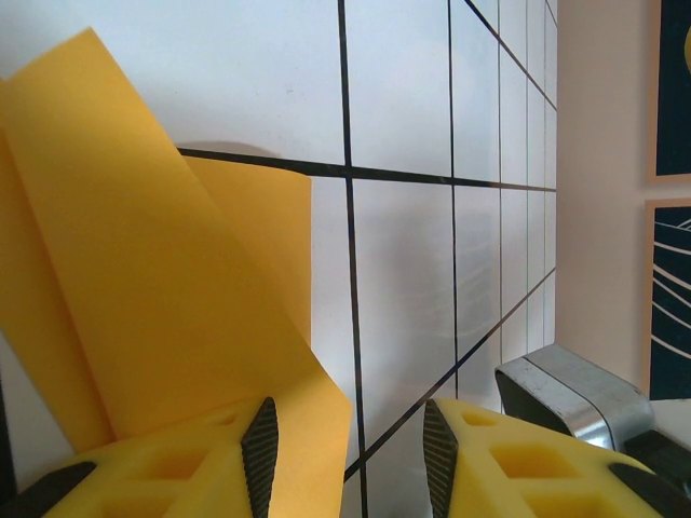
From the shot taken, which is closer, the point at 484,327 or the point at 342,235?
the point at 342,235

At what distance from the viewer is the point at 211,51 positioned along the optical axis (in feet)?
0.302

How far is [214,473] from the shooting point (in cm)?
6.2

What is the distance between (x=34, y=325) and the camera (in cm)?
6.6

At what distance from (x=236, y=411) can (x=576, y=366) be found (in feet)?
0.337

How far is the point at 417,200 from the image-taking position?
0.184 m

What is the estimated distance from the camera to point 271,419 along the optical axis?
0.091 metres

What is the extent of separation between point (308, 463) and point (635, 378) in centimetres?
64.3

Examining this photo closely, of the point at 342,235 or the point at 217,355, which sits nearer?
the point at 217,355

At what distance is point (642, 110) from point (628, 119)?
1.8 centimetres

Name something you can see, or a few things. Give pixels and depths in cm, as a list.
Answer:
- paper [141, 271]: 7.8 cm

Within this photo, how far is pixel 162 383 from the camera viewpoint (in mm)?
82

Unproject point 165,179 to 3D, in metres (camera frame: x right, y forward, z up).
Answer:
(-0.033, 0.080, 0.015)

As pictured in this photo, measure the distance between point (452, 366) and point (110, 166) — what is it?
0.650 feet

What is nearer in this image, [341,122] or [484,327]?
[341,122]

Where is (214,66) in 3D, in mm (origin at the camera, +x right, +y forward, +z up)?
(-28, 93, 43)

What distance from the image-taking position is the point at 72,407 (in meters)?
0.071

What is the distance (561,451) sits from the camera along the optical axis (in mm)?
67
